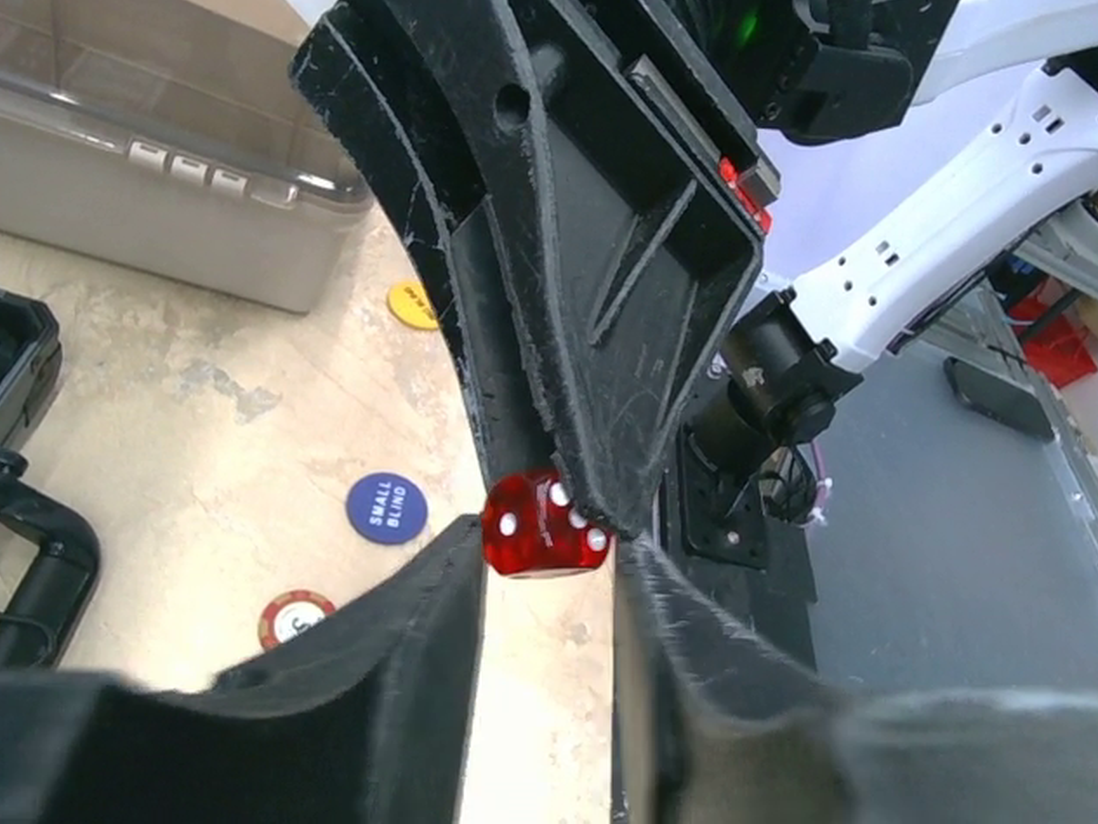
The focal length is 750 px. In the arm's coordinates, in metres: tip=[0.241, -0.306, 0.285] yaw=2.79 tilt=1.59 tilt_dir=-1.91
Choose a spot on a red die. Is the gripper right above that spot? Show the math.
Red die: pixel (539, 538)
Going straight down, the gripper lands at: (550, 535)
Error right in the image ≈ -0.007 m
Error up in the image ≈ -0.011 m
Image right, in the arm's axes = (cos(yaw), sin(yaw)) = (cos(2.79), sin(2.79)) = (-0.939, 0.344)
Image up, in the arm's axes = (-sin(yaw), cos(yaw)) = (-0.344, -0.939)
Move = error right × image right + error up × image up = -0.007 × (-0.939, 0.344) + (-0.011) × (-0.344, -0.939) = (0.010, 0.008) m
Target = tip + move = (0.241, -0.306) + (0.010, 0.008) = (0.251, -0.298) m
Length of the move = √(0.010² + 0.008²) = 0.013 m
Lined up (within 0.02 m)? 0.013 < 0.02, so yes
